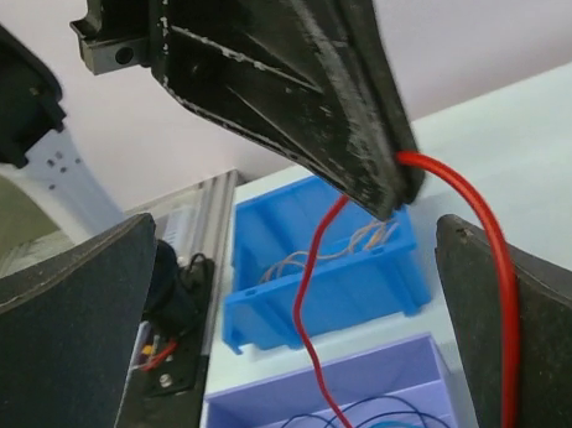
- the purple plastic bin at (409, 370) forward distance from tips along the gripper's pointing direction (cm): 5
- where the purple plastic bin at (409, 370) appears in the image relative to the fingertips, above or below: below
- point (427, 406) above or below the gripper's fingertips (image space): below
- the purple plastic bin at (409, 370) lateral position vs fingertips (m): right 0.10
